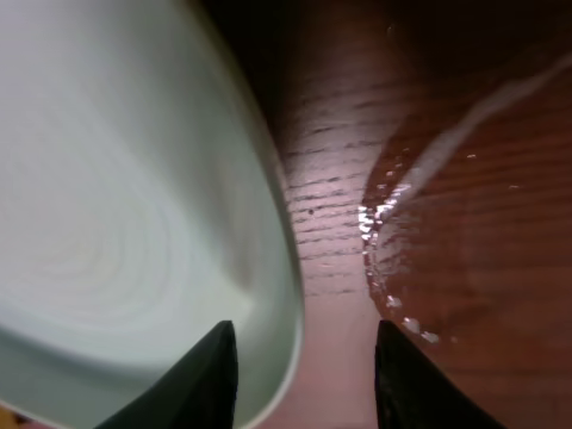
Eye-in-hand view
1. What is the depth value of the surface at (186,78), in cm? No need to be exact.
~10 centimetres
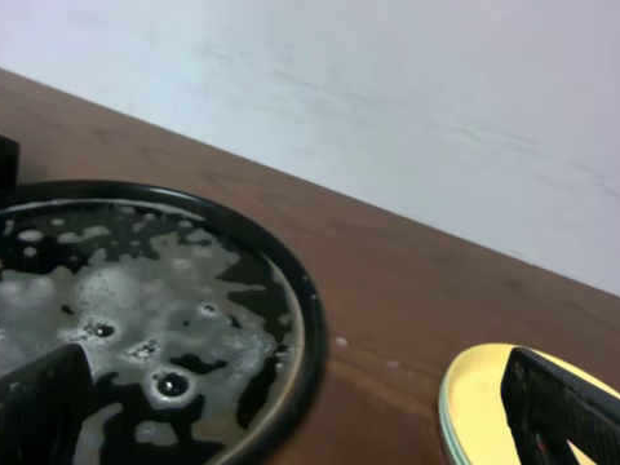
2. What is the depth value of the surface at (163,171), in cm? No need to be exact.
~56 centimetres
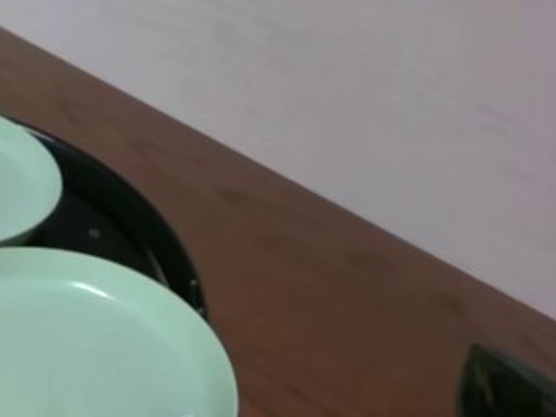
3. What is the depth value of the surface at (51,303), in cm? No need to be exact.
~31 centimetres
